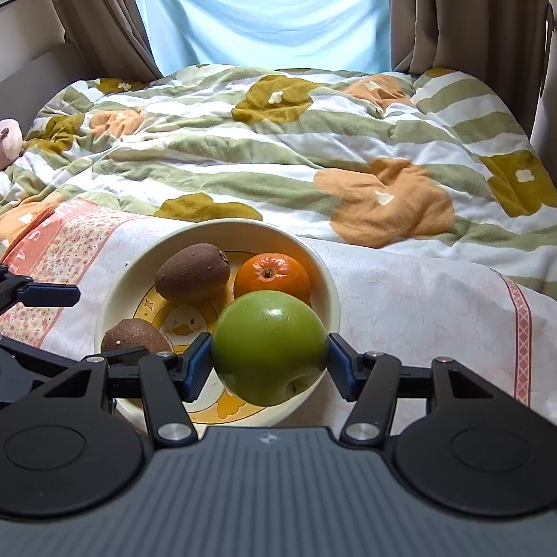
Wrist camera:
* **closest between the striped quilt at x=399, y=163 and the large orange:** The large orange.
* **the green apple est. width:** 45 mm.
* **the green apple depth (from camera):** 111 mm.
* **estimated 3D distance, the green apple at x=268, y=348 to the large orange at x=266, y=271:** 117 mm.
